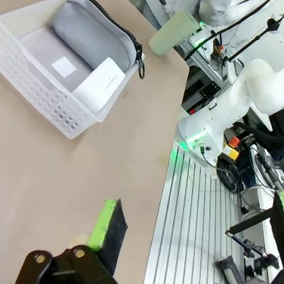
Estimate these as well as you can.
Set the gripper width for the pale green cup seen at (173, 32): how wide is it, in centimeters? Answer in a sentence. The pale green cup seen at (173, 32) is roughly 8.2 cm across.
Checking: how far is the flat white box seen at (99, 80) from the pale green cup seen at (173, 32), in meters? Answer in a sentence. As the crow flies, the flat white box seen at (99, 80) to the pale green cup seen at (173, 32) is 0.522 m.
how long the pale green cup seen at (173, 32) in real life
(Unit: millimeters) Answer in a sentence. At full length, the pale green cup seen at (173, 32) measures close to 179 mm.
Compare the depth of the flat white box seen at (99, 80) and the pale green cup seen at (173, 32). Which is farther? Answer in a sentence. Of the flat white box seen at (99, 80) and the pale green cup seen at (173, 32), the more distant from the viewpoint is the pale green cup.
